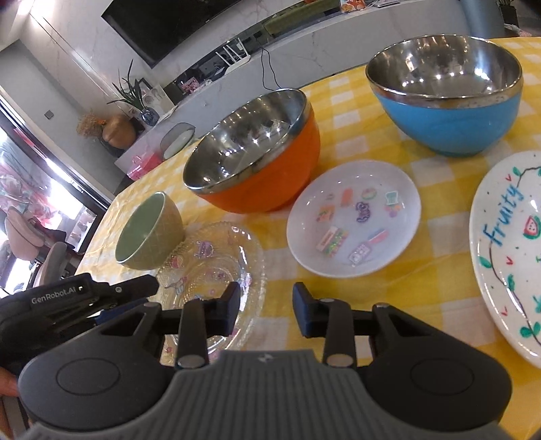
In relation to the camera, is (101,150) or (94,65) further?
(101,150)

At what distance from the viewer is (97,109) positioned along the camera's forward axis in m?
1.854

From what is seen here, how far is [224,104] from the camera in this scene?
1.517m

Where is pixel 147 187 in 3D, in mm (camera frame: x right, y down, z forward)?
(-259, -88, 502)

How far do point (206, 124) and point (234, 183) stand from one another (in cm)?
171.3

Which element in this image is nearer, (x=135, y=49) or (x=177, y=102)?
(x=135, y=49)

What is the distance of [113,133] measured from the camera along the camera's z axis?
1851 millimetres

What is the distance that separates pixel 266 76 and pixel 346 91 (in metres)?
1.271

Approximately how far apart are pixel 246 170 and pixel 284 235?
0.217 feet

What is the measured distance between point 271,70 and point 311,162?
1.407m

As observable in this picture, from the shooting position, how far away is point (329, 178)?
192 mm

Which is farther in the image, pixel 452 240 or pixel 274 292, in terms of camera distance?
pixel 274 292

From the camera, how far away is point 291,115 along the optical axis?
203 millimetres

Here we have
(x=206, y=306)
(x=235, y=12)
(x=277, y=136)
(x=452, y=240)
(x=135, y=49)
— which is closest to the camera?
(x=206, y=306)

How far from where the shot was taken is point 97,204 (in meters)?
2.223

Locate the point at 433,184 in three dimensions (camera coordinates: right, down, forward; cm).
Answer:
(11.7, -3.1, 14.8)

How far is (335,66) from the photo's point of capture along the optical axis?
118.8 centimetres

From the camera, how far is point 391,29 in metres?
0.915

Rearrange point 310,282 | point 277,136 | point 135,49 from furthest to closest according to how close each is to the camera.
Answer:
1. point 135,49
2. point 277,136
3. point 310,282

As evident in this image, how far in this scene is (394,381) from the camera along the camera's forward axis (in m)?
0.045

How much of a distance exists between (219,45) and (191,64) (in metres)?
0.270

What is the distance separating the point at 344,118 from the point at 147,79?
2023mm

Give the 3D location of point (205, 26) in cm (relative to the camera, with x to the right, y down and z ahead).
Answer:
(-40.5, -133.5, 125.1)
